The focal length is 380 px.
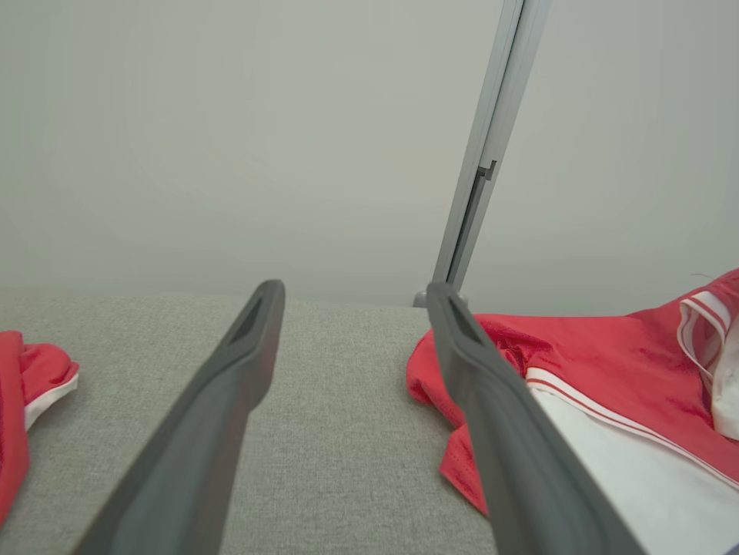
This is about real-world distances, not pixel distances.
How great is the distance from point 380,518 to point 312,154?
530 millimetres

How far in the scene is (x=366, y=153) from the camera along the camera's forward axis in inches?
24.21

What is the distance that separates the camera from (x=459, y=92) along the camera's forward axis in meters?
0.588

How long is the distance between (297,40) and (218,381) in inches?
23.32

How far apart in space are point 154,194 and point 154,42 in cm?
22.7

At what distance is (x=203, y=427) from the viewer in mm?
65

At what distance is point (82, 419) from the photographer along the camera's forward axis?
0.766 ft

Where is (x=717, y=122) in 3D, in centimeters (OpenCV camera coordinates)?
(62.8, -27.8, 64.4)

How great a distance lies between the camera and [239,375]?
7.5 centimetres

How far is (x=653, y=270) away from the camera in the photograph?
2.559 feet

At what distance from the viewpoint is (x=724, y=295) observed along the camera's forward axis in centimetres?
31.0

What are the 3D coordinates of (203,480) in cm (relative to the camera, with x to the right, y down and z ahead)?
(-2.7, 3.3, 6.0)

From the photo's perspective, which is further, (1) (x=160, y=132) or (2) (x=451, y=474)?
(1) (x=160, y=132)

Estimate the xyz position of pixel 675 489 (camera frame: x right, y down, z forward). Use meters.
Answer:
(0.191, 0.132, 0.229)

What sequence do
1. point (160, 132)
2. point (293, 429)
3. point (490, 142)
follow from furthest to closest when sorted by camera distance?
point (490, 142), point (160, 132), point (293, 429)

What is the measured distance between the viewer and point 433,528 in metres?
0.206

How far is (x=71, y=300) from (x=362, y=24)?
51.3 cm

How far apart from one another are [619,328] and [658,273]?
565 mm

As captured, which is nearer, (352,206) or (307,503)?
(307,503)

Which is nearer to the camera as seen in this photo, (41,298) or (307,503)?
(307,503)

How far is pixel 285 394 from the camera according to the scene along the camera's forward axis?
0.918ft

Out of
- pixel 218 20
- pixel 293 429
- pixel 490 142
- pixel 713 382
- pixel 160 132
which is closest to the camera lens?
pixel 293 429

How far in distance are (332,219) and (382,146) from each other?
150mm
